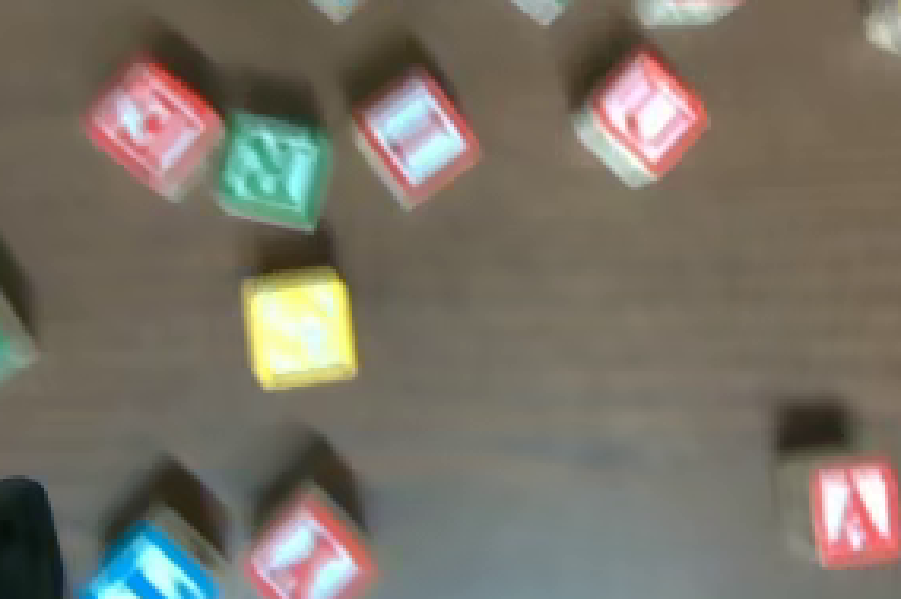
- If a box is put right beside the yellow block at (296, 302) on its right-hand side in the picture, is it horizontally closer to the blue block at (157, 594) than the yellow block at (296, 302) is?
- No
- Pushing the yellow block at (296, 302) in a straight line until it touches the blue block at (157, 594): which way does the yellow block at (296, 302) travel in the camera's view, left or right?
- Left
